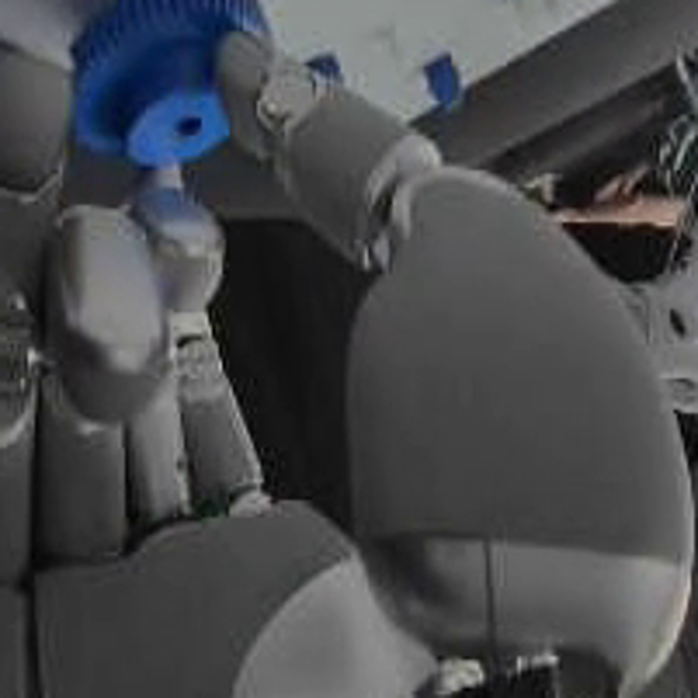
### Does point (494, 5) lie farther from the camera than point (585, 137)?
No

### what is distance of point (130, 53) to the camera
I'd say 9.8 cm.

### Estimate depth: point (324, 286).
116.5 cm, roughly.

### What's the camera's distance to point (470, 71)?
Looks like 29.2 cm.

